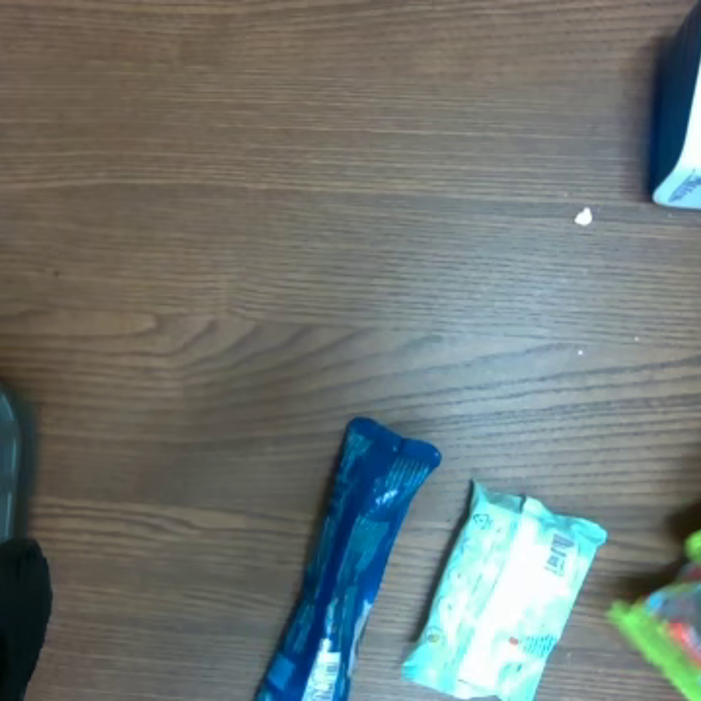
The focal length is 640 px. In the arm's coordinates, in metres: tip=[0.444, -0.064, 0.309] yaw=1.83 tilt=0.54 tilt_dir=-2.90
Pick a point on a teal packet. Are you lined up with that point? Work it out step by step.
Teal packet: pixel (522, 553)
Going straight down, the gripper lands at: (364, 448)
Error right in the picture ≈ 0.095 m
Error up in the picture ≈ -0.060 m
Picture right, in the arm's axes = (cos(yaw), sin(yaw)) = (cos(1.83), sin(1.83)) = (-0.256, 0.967)
Picture up, in the arm's axes = (-sin(yaw), cos(yaw)) = (-0.967, -0.256)
Move = error right × picture right + error up × picture up = 0.095 × (-0.256, 0.967) + (-0.060) × (-0.967, -0.256) = (0.034, 0.107) m
New position = tip + move = (0.444, -0.064) + (0.034, 0.107) = (0.478, 0.043) m
Distance to move = √(0.034² + 0.107²) = 0.112 m
Lined up (within 0.02 m)? 0.112 ≥ 0.02, so no
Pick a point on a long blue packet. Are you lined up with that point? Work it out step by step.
Long blue packet: pixel (390, 464)
Going straight down, the gripper lands at: (364, 448)
Error right in the picture ≈ 0.015 m
Error up in the picture ≈ -0.009 m
Picture right, in the arm's axes = (cos(yaw), sin(yaw)) = (cos(1.83), sin(1.83)) = (-0.256, 0.967)
Picture up, in the arm's axes = (-sin(yaw), cos(yaw)) = (-0.967, -0.256)
Move = error right × picture right + error up × picture up = 0.015 × (-0.256, 0.967) + (-0.009) × (-0.967, -0.256) = (0.005, 0.017) m
New position = tip + move = (0.444, -0.064) + (0.005, 0.017) = (0.449, -0.047) m
Distance to move = √(0.005² + 0.017²) = 0.018 m
Lined up (within 0.02 m)? 0.018 < 0.02, so yes
